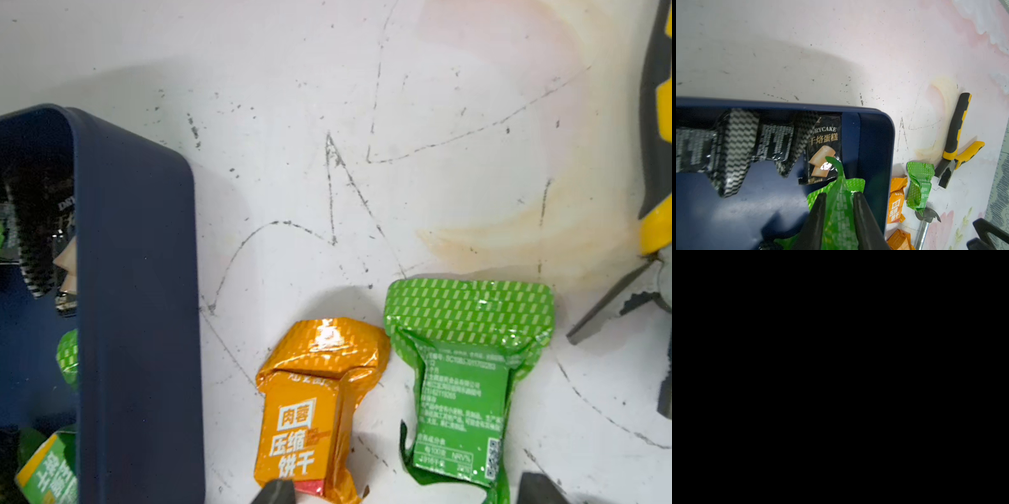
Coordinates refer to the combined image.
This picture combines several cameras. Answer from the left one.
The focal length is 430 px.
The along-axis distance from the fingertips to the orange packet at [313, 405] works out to 7 cm.
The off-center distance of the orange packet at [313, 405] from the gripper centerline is 4 cm to the left.
